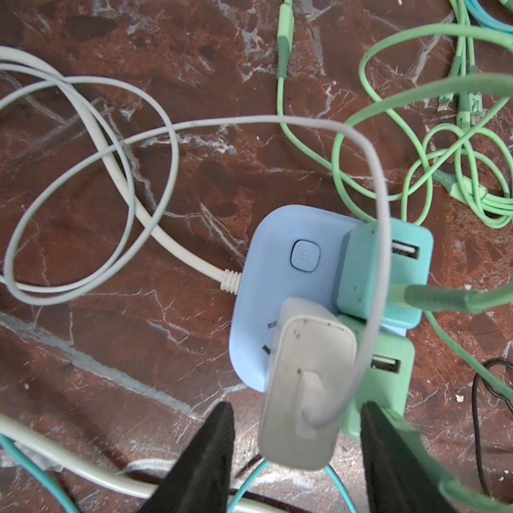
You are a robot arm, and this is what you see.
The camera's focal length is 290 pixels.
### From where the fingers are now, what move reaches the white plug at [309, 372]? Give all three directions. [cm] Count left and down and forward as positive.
-0.5, -1.4, 0.6

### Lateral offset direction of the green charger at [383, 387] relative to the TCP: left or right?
right

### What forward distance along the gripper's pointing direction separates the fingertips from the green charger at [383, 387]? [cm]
1.8

